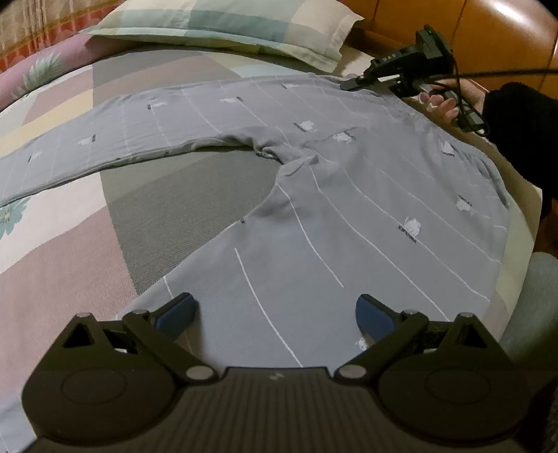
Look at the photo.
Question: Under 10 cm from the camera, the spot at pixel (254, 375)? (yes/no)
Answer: yes

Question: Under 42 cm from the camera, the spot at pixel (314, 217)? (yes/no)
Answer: yes

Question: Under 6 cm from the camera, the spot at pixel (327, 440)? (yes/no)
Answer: yes

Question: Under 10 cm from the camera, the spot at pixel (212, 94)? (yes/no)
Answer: no

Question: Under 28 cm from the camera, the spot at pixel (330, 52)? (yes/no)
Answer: no

